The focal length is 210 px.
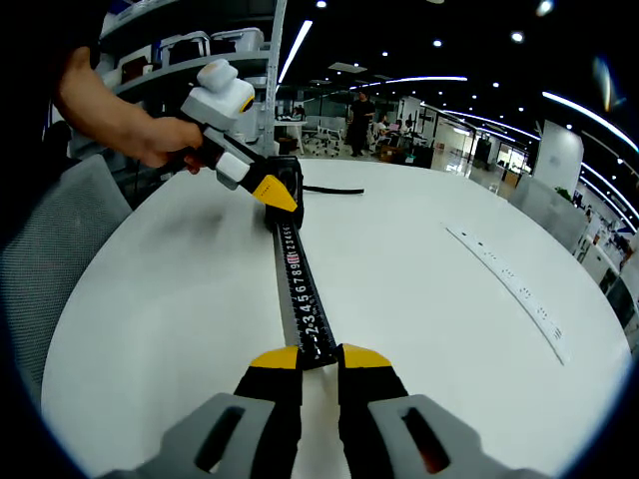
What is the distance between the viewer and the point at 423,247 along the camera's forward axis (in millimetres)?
262

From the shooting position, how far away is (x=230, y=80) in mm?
155

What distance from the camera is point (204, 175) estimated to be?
18.20 inches

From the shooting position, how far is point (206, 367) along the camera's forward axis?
0.115m

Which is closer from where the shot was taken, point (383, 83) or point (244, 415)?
point (244, 415)

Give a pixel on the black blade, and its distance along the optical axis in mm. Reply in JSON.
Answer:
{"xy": [300, 284], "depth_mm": 161}

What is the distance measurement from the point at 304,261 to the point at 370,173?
1.440ft

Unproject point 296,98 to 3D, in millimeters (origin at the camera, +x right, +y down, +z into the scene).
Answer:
(-787, -4310, 4969)

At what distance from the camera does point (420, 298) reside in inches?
7.37

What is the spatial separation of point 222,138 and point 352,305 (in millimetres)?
220

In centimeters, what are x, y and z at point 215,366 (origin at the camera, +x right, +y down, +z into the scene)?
(-7.6, 8.4, 11.7)

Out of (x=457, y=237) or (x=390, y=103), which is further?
(x=390, y=103)

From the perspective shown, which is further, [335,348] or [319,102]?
[319,102]

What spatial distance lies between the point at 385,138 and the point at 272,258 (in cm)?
513.3

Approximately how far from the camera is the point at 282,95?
4.850 meters

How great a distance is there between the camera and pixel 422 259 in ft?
0.784

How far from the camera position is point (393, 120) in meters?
5.015

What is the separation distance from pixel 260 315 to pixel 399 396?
128 millimetres
